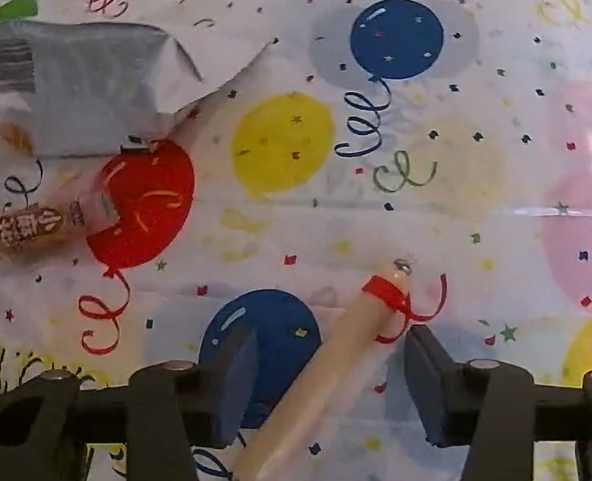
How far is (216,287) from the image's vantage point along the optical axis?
18.1 centimetres

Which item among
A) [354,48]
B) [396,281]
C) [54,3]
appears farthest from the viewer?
[54,3]

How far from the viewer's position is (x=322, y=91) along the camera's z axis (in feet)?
0.677

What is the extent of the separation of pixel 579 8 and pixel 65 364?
255 mm

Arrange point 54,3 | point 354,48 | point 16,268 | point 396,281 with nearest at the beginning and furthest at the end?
point 396,281 → point 16,268 → point 354,48 → point 54,3

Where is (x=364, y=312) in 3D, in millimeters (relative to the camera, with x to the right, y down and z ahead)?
(21, 22, 166)

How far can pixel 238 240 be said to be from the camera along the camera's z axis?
0.612 feet

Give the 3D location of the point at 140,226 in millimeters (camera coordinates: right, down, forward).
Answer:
(-55, -5, 193)

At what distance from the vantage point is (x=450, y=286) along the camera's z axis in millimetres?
171

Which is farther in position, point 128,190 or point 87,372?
point 128,190

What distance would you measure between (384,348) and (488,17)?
0.146 metres

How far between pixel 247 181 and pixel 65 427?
130 millimetres

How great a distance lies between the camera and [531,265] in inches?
6.69

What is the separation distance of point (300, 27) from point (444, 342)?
5.49 inches

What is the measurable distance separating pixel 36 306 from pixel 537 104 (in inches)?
7.90

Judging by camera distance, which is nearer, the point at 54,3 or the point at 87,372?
the point at 87,372

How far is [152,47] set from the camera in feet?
0.590

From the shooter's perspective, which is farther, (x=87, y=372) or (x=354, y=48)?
(x=354, y=48)

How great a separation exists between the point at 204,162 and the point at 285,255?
0.048m

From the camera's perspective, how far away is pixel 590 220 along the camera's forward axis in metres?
0.173

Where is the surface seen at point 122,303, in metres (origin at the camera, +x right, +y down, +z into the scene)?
(-0.059, 0.022, 0.183)

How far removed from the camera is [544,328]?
0.161 meters

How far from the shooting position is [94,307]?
183 mm
